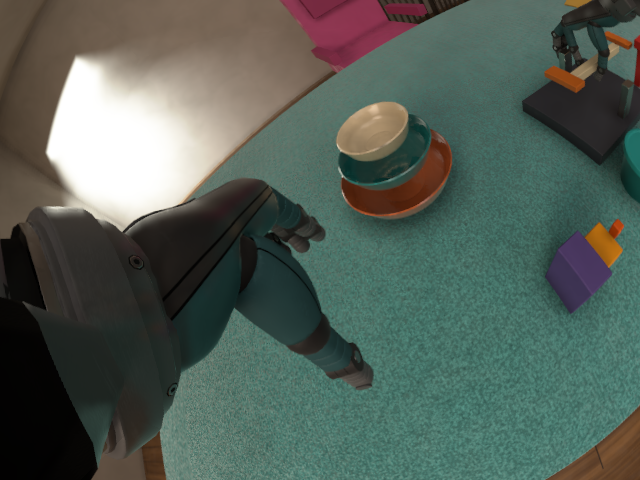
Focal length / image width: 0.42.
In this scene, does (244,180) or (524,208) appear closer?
(244,180)

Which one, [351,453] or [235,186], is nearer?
[235,186]

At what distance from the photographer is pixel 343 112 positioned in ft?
2.15

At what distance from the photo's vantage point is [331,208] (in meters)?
0.51

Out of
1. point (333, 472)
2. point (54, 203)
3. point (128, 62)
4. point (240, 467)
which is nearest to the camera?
point (333, 472)

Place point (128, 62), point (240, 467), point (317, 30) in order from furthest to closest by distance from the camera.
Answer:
point (128, 62)
point (317, 30)
point (240, 467)

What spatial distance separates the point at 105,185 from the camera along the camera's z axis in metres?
2.48

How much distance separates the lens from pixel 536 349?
0.708 ft

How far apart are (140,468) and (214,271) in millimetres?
2914

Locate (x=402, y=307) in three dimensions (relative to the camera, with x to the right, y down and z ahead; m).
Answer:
(0.111, 0.090, 0.341)

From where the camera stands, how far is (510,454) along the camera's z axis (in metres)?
0.17

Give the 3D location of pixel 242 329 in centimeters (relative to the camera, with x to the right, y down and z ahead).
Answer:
(-15.0, 17.4, 48.7)

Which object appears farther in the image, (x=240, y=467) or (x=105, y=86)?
(x=105, y=86)

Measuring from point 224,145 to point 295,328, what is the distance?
3.02m

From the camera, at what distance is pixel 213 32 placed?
1.82 metres

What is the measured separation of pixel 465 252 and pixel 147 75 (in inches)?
114.84

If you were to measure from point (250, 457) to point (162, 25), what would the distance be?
295.6 cm

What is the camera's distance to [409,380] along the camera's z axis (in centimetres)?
28.7

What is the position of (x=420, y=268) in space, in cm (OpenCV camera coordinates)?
(13.9, 3.9, 35.2)

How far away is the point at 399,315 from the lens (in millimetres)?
338

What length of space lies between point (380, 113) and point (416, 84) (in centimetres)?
29.9

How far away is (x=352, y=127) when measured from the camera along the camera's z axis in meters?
0.38

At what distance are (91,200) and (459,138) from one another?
380.8cm
